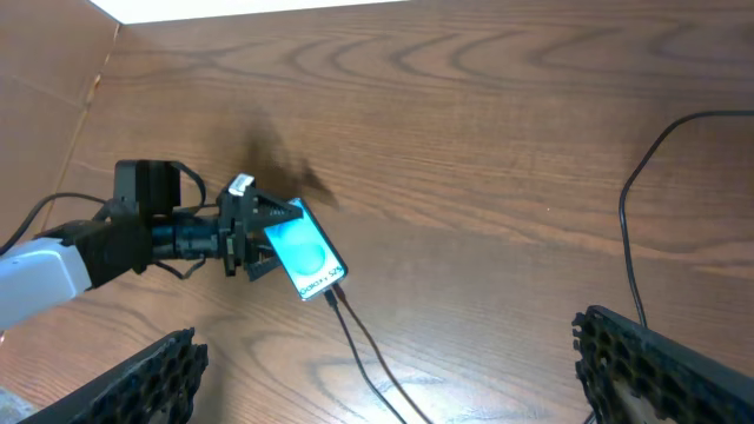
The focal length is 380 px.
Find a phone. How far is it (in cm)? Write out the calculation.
Location: (315, 266)
Endpoints: (285, 223), (326, 286)
Span in the image = sqrt((326 - 285)^2 + (286 - 223)^2) = 75 px
Physical span ≈ 9.7 cm
Depth = focal length * physical span / span in the image = 380 * 9.7 / 75 = 49.1 cm
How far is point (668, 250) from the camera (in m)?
0.40
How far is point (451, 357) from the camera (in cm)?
45.6
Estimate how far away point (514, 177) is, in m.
0.48
